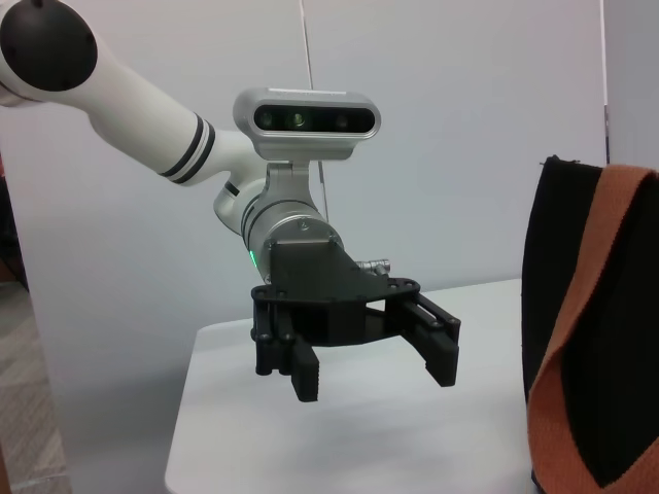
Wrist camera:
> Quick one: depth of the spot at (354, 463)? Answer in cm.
43.2 centimeters, roughly.
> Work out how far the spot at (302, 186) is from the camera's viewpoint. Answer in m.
Looks like 0.515 meters.
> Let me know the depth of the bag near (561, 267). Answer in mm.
About 338 millimeters.
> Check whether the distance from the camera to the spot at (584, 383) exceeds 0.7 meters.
nope
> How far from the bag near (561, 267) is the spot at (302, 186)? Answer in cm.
I get 24.0 centimeters.
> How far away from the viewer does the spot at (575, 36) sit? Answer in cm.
Looks like 84.6 centimeters.
